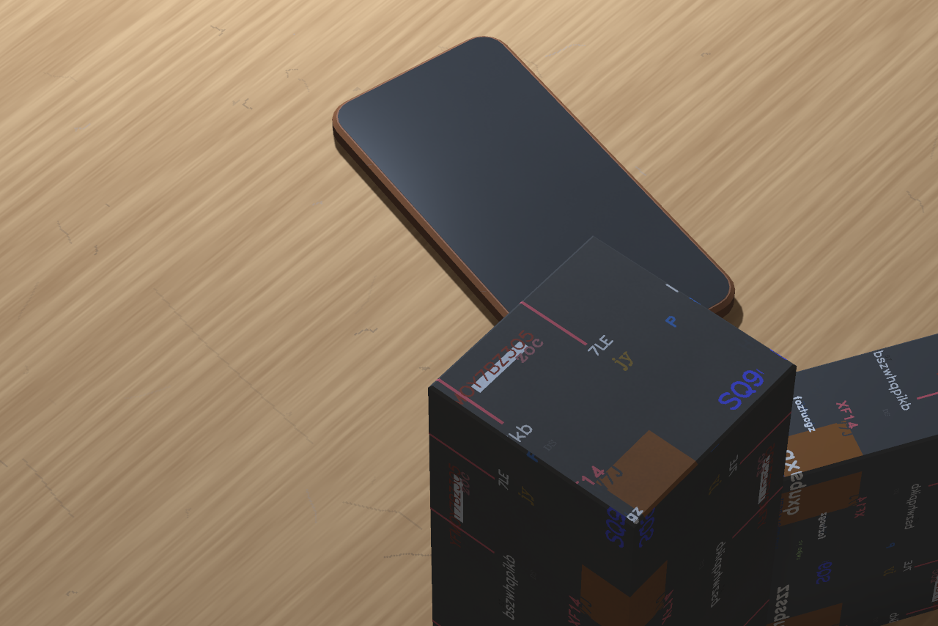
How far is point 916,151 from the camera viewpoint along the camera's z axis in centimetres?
118.4

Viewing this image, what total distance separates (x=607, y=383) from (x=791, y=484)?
13.0cm

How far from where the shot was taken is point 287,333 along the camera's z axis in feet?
3.722

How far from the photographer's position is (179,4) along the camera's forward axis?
1.230 metres

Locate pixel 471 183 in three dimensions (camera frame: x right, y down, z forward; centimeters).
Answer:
(0.1, -4.4, 116.5)

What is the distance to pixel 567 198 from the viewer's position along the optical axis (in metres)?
1.160

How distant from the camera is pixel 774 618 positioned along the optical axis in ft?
3.397

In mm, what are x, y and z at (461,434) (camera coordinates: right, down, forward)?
(-2, 31, 874)

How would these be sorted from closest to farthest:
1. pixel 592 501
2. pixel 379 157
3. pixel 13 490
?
pixel 592 501, pixel 13 490, pixel 379 157

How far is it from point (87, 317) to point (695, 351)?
1.056ft

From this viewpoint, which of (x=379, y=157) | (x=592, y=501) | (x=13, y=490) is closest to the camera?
(x=592, y=501)

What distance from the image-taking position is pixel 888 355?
1.006 meters

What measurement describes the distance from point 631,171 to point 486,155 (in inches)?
2.00

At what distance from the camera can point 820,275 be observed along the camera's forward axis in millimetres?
1150

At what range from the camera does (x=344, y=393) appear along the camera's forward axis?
111.8 centimetres

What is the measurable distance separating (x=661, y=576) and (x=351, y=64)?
0.380 m

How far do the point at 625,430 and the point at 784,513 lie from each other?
5.69 inches

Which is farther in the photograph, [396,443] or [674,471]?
[396,443]

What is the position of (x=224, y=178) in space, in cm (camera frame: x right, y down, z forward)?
(-8.5, -4.7, 117.7)

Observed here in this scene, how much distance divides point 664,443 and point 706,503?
26mm

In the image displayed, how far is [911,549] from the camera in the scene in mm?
1031
